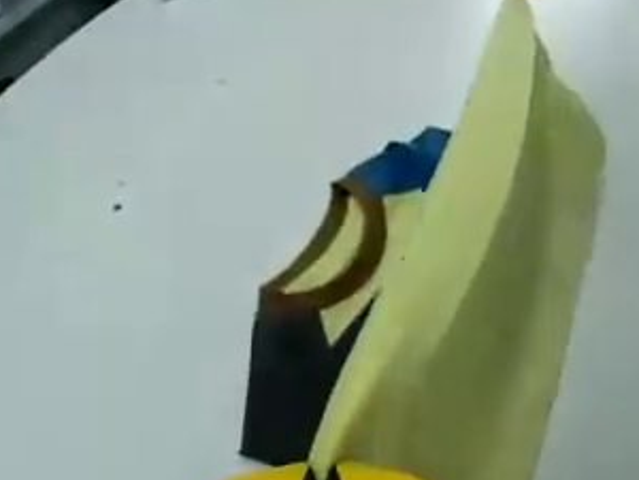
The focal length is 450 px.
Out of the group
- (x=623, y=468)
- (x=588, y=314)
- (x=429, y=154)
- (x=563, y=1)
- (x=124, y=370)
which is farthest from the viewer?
(x=563, y=1)

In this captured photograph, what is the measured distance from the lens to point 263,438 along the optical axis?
266 millimetres

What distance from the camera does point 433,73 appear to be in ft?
1.65

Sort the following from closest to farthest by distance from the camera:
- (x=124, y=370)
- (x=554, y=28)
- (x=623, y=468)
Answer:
1. (x=623, y=468)
2. (x=124, y=370)
3. (x=554, y=28)

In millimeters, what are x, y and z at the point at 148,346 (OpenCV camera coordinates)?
(-135, 82, 330)

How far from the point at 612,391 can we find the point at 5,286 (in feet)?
1.84

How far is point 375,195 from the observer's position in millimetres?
384

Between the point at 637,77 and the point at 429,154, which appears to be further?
the point at 637,77

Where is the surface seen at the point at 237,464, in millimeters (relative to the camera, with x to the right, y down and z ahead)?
(-54, 145, 265)

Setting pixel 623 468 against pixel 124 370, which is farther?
pixel 124 370

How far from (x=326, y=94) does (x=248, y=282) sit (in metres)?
0.26

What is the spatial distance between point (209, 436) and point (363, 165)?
265mm

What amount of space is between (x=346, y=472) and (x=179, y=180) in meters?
0.40

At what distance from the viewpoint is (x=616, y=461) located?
0.22 metres

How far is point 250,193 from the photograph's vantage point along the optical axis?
1.371 feet

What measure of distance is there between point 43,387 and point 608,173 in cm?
54.9

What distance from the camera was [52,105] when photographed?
0.64 m

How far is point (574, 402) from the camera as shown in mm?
252

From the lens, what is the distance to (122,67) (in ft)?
2.17

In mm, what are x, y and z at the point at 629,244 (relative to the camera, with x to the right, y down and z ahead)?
(262, 1, 318)

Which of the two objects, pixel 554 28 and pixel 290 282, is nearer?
pixel 290 282

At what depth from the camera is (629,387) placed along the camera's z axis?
0.25m

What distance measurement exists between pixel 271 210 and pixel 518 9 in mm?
262
